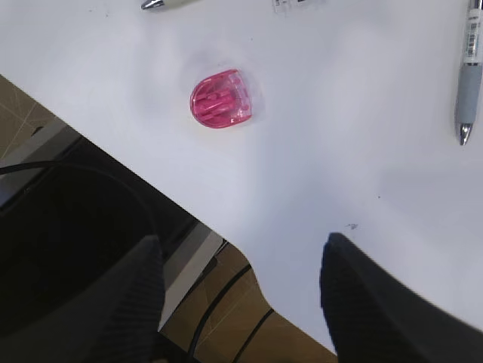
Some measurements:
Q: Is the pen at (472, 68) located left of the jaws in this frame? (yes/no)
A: no
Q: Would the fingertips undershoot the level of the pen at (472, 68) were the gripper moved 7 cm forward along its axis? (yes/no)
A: yes
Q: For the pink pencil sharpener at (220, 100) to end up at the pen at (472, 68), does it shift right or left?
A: right
